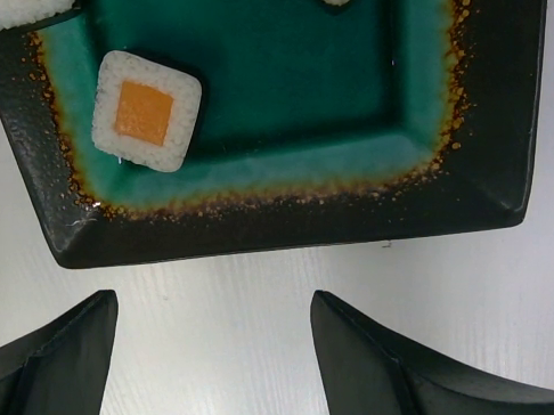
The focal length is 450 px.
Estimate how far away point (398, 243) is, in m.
0.212
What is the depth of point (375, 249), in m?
0.215
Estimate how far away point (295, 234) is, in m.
0.190
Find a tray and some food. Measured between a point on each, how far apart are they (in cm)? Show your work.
Tray: pixel (487, 169), depth ~ 16.8 cm
Food: pixel (147, 112), depth ~ 17.2 cm
Offset across the image ~ 13.1 cm
Depth offset = 17.2 - 16.8 = 0.4 cm
Straight-line distance = sqrt(offset across the image**2 + depth offset**2) = sqrt(13.1**2 + 0.4**2) = 13.1 cm
